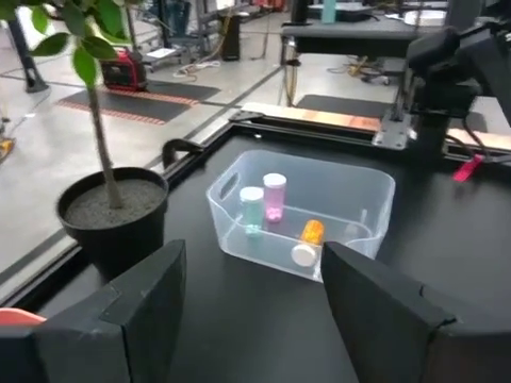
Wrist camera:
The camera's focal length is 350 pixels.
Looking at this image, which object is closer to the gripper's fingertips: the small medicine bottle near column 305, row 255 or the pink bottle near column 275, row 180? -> small medicine bottle
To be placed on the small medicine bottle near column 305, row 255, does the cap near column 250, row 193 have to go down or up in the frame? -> down
